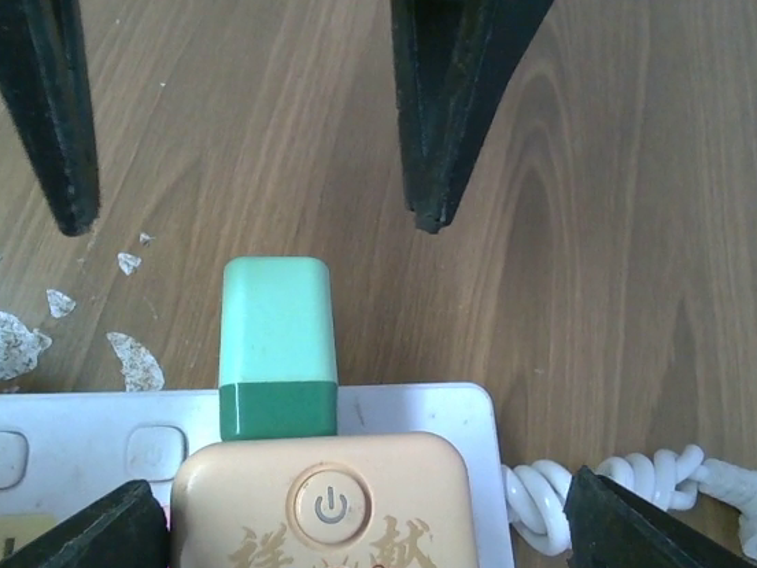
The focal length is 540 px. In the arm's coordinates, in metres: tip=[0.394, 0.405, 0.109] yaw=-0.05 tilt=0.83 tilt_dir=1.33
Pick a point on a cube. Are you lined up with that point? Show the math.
Cube: at (279, 336)
Going straight down, the gripper lands at: (367, 509)
Gap right in the image ≈ -0.016 m
Gap up in the image ≈ 0.037 m
Image right, in the arm's axes = (cos(yaw), sin(yaw)) = (cos(-0.05), sin(-0.05)) = (0.999, -0.050)
Image up, in the arm's axes = (-sin(yaw), cos(yaw)) = (0.050, 0.999)
Move = gap right × image right + gap up × image up = -0.016 × (0.999, -0.050) + 0.037 × (0.050, 0.999) = (-0.014, 0.038) m
Target = tip + move = (0.394, 0.405) + (-0.014, 0.038) = (0.380, 0.443) m
Distance to move = √((-0.014)² + 0.038²) = 0.040 m
Lined up (within 0.02 m)? 0.040 ≥ 0.02, so no
